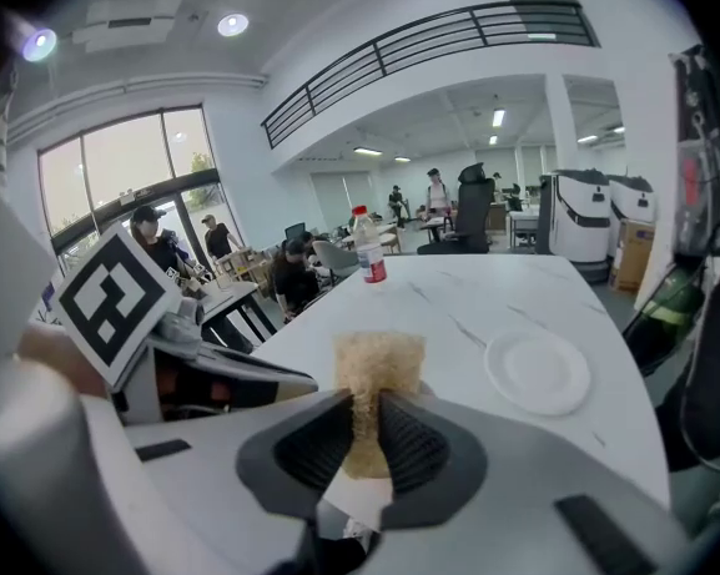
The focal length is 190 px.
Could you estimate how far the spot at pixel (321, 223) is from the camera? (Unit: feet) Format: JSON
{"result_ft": 16.0}

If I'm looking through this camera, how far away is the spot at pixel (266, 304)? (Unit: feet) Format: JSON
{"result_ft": 9.6}

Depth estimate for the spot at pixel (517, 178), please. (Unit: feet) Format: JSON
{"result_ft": 14.2}

